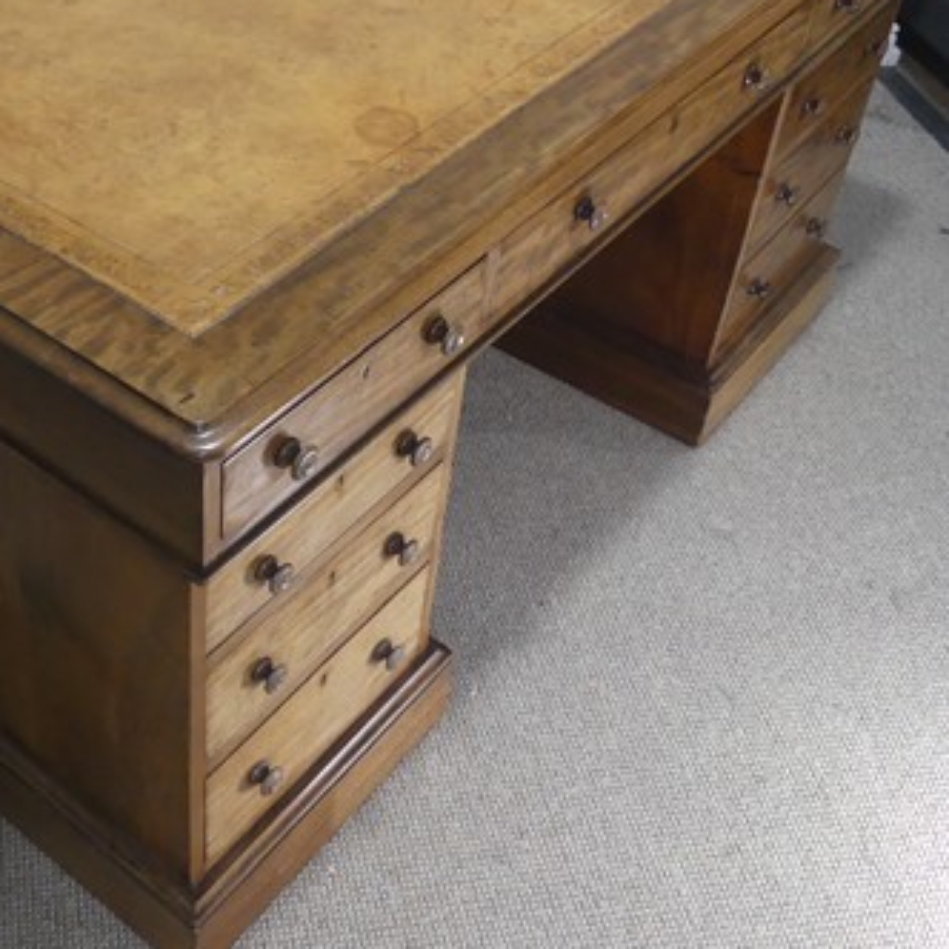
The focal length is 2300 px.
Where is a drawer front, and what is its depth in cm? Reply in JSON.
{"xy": [641, 167], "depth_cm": 277.3}
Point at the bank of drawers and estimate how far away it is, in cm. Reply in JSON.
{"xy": [570, 232], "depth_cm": 268.8}
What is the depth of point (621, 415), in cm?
357.4
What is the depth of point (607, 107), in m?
2.60
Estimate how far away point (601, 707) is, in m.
3.06
